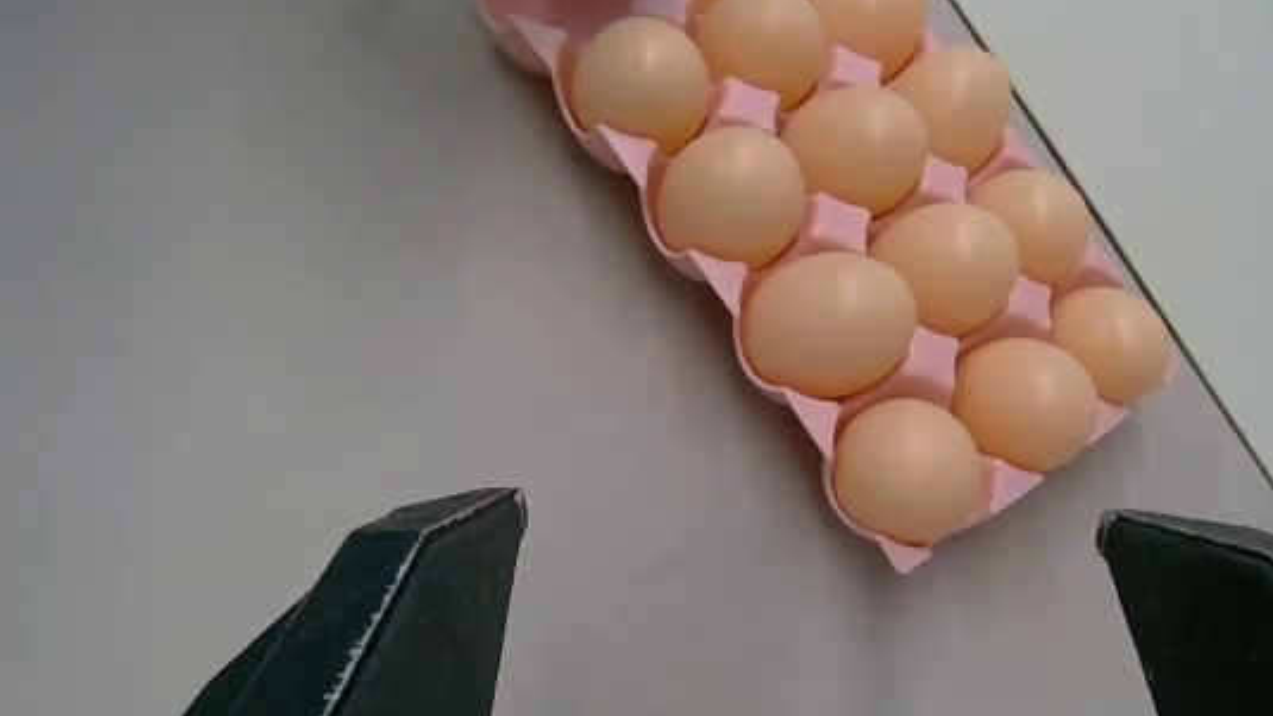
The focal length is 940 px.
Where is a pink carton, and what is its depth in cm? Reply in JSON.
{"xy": [548, 1], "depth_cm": 29.8}
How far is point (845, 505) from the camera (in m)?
0.25
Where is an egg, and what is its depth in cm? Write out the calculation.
Location: (955, 255)
Edges: (915, 210), (993, 315)
Apparent size = √((993 - 915)² + (315 - 210)²) = 131 px
Physical size ≈ 3.8 cm
Depth = focal length × physical size / apparent size = 940 × 3.8 / 131 = 27.3 cm
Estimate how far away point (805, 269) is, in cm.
25.1
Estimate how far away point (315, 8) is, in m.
0.28
